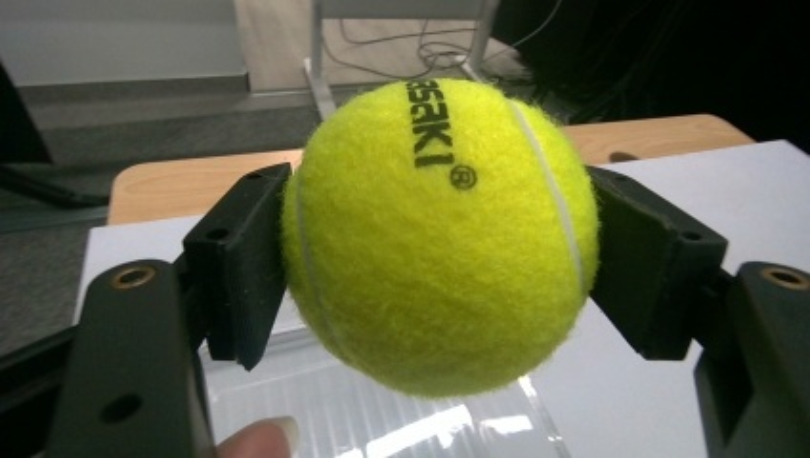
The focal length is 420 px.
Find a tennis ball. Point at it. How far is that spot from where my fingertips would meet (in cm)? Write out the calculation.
Where the fingertips would meet: pixel (423, 211), depth ≈ 10.8 cm
Tennis ball: pixel (440, 224), depth ≈ 7.4 cm
Ahead = object depth − fingertip depth = 7.4 − 10.8 = -3.4 cm
Right of the fingertips ≈ 0.2 cm
Down from the fingertips ≈ 0.4 cm
Distance = √(ahead² + right² + down²) = √((-3.4)² + 0.2² + 0.4²) = 3.4 cm
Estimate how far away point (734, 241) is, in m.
0.40
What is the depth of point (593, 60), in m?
1.67
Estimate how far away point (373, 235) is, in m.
0.08
